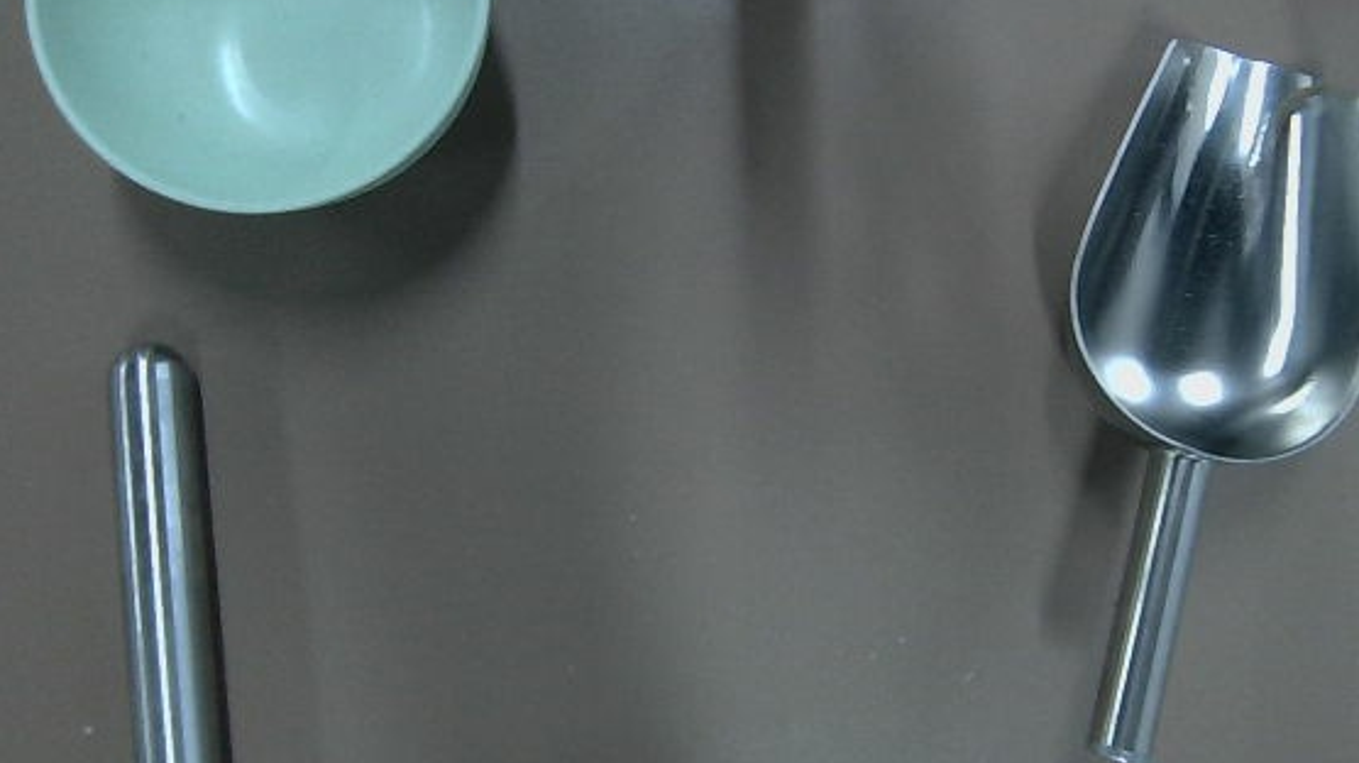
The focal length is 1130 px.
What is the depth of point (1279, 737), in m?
0.391
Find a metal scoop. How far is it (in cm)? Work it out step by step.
Pixel: (1223, 267)
Edge pixels: (1108, 403), (1352, 403)
Size in pixels = 1352 - 1108 = 244 px
Real size ≈ 7.7 cm
Distance from the camera = focal length · real size / size in pixels = 1130 · 7.7 / 244 = 35.7 cm
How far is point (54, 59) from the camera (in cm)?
32.9
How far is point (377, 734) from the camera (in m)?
0.381
